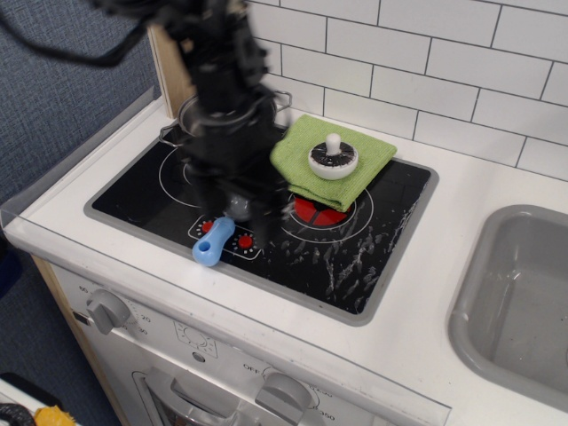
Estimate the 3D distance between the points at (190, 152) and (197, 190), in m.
0.03
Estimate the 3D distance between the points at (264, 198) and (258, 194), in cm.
0.6
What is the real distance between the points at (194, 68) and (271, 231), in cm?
14.2
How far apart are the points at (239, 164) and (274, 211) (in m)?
0.04
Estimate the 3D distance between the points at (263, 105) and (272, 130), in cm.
2.6
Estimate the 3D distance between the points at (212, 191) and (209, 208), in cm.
1.5
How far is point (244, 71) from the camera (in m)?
0.33
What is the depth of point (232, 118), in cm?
35.0
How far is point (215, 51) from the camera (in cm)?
34.5
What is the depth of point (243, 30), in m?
0.32
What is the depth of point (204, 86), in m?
0.34
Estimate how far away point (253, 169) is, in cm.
38.2
